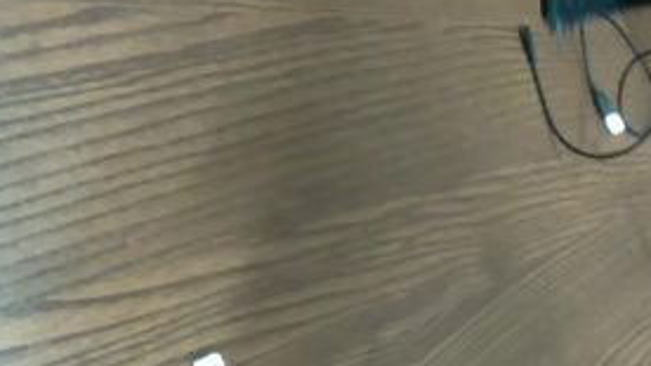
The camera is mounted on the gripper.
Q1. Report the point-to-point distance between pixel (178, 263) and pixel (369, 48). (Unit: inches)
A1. 9.0

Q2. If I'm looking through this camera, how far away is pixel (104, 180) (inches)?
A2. 12.7

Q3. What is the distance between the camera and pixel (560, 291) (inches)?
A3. 22.6

